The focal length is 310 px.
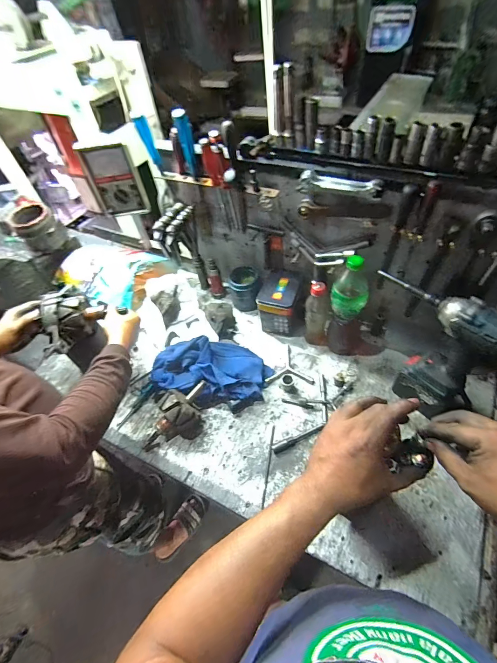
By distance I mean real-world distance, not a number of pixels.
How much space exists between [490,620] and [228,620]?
46.2 centimetres

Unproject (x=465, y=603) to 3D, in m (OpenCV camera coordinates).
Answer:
(0.355, 0.445, 0.468)

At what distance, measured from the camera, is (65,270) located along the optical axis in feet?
3.555

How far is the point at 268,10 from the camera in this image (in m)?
0.531

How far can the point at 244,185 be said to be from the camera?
0.703 meters

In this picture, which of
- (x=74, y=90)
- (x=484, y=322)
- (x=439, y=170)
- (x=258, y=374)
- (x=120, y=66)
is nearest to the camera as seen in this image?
(x=484, y=322)

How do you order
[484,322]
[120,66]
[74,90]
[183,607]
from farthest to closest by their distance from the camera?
[120,66] → [74,90] → [484,322] → [183,607]

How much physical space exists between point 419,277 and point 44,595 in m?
1.773

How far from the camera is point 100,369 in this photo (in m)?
0.612

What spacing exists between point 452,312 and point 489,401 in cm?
33.7

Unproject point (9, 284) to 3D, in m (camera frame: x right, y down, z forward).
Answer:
(-0.713, -0.135, 0.963)

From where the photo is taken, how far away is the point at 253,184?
0.684m

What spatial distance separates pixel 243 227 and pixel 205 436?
20.94 inches

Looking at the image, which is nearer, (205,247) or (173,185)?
(173,185)

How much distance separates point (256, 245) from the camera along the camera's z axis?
34.17 inches

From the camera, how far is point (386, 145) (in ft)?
1.794

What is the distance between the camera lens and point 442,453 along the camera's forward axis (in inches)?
13.74

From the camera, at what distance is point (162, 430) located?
69.9cm

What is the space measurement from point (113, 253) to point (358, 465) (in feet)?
3.170

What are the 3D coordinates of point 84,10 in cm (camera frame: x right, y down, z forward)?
(-60.0, -117.0, 123.7)

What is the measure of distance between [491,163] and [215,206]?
56.7cm

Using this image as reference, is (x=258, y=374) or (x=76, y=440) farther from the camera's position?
(x=258, y=374)
